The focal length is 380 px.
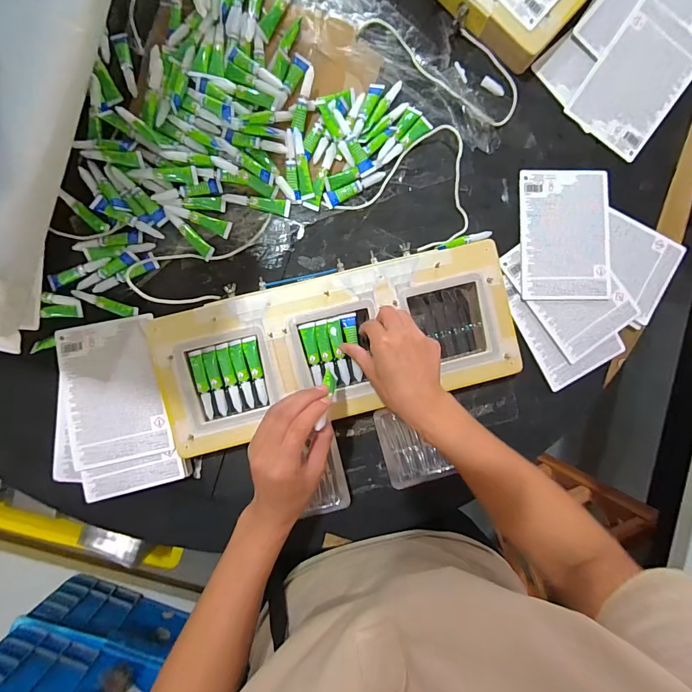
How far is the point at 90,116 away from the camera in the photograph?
455 millimetres

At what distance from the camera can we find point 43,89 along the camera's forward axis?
1.032ft

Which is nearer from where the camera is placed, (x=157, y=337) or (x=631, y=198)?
(x=157, y=337)

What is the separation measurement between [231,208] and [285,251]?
83 mm

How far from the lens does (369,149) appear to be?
47.2cm

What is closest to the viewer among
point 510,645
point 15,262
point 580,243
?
point 510,645

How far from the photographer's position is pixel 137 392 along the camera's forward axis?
457 mm

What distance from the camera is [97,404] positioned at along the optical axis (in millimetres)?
455

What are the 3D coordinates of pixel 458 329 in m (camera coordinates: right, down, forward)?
(0.140, -0.021, 0.473)

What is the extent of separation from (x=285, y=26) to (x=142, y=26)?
17.5 cm

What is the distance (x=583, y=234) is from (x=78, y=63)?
0.574 metres

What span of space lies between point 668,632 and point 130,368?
0.523 metres

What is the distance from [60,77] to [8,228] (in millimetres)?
134

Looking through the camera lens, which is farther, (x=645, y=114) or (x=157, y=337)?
(x=645, y=114)

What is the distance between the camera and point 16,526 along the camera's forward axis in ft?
2.276

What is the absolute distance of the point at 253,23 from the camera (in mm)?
455

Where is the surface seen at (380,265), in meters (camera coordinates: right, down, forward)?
(0.041, -0.097, 0.459)

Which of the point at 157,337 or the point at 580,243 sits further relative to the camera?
the point at 580,243

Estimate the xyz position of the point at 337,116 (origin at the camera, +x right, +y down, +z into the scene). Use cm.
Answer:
(-1.1, -27.4, 45.6)

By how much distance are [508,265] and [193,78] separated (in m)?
0.446

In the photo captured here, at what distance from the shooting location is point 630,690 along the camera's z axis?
188mm

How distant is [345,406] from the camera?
460 millimetres

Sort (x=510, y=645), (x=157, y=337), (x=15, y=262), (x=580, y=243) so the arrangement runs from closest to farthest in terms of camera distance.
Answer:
(x=510, y=645) → (x=15, y=262) → (x=157, y=337) → (x=580, y=243)
